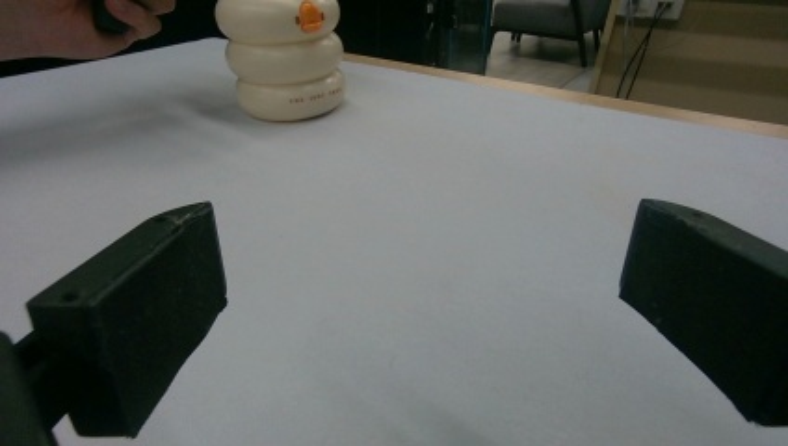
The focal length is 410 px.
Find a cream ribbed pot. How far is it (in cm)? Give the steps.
Location: (281, 58)
Endpoints: (227, 61), (341, 61)
Size in the image = 341 − 227 = 114 px
Real size ≈ 9.7 cm
Depth = focal length × real size ÷ size in the image = 410 × 9.7 ÷ 114 = 34.9 cm
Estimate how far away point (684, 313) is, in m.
0.078
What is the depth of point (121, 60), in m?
0.564
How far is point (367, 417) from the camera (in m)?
0.141
